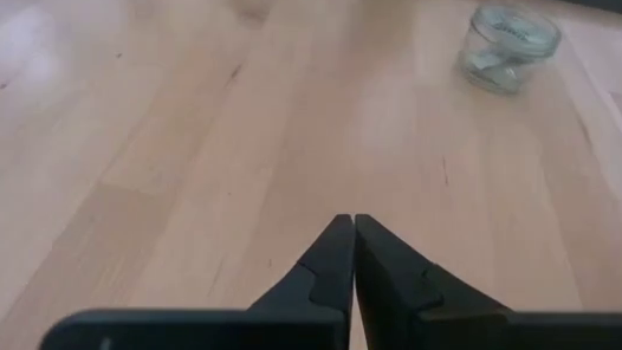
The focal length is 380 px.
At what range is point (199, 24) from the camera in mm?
337

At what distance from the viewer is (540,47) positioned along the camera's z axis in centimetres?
29.9

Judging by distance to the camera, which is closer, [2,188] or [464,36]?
[2,188]

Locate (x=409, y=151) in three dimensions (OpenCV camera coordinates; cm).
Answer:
(6.9, -1.6, 26.9)

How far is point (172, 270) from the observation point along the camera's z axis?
19.1 cm

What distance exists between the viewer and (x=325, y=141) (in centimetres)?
26.4

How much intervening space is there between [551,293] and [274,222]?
0.16 m

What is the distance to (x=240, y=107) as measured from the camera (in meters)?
0.28

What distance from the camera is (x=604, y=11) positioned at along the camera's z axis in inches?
18.94

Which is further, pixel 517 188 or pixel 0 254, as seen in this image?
pixel 517 188

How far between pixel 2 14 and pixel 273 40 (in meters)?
0.22

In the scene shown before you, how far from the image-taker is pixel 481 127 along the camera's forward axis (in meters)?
0.30

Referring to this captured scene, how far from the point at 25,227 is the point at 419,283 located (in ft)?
0.69

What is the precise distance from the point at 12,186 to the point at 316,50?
9.40 inches

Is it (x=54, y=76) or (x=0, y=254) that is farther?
(x=54, y=76)

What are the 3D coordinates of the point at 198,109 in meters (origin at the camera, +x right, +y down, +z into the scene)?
(-0.079, -0.046, 0.269)

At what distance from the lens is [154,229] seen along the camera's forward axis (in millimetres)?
205
